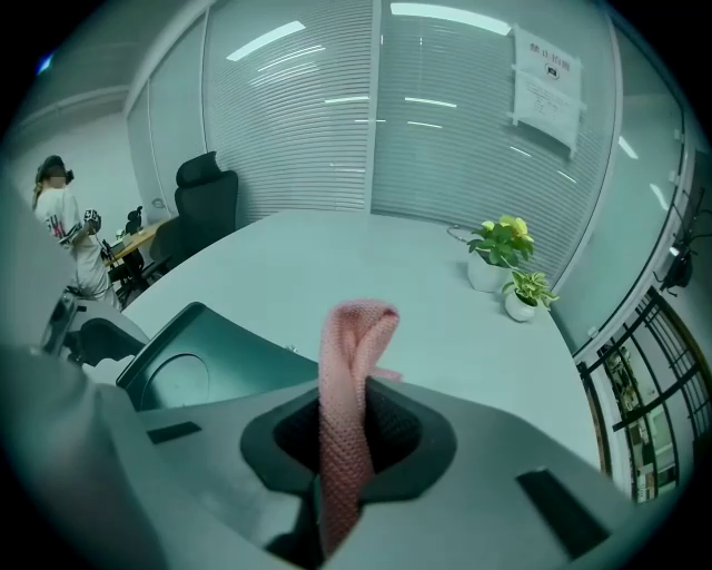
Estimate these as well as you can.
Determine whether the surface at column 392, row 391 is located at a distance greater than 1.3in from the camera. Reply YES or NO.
YES.

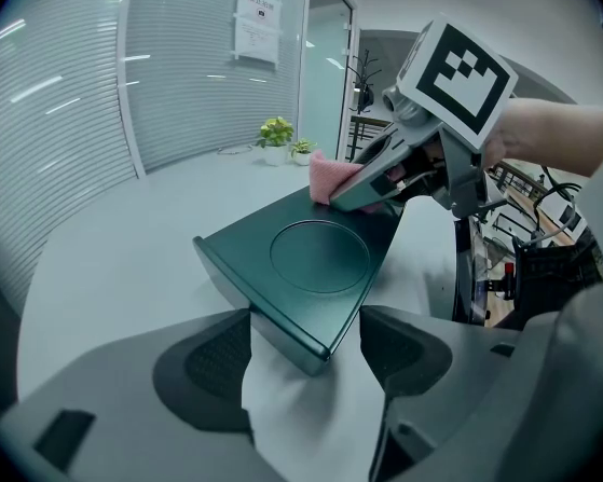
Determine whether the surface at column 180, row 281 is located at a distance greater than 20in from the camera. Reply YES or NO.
NO.

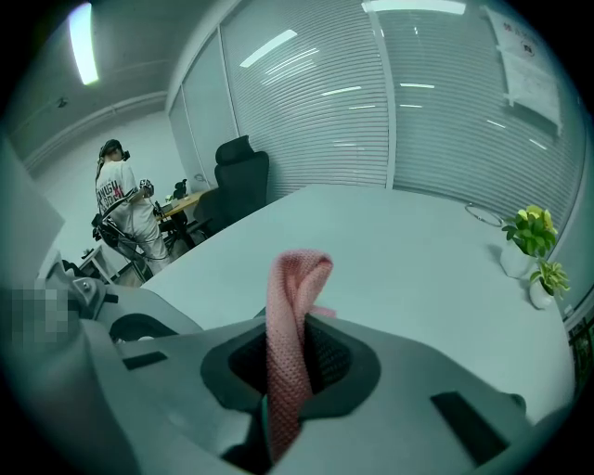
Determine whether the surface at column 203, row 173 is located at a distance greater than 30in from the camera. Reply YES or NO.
YES.

